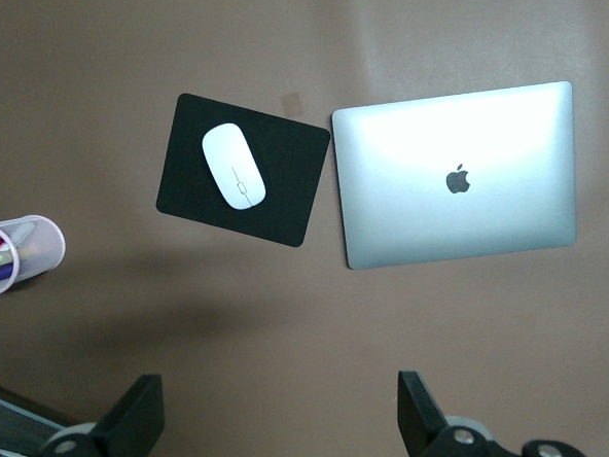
Where in the image can you see the pink pen cup?
(38, 249)
At which pixel can you see the silver laptop, and how far away, in cm?
(460, 175), 51.1 cm
How far does the surface at (280, 80) lie from the point of view of this shot?
Around 51.1 cm
What's the depth of the surface at (207, 240) in this frame?
Around 54.7 cm
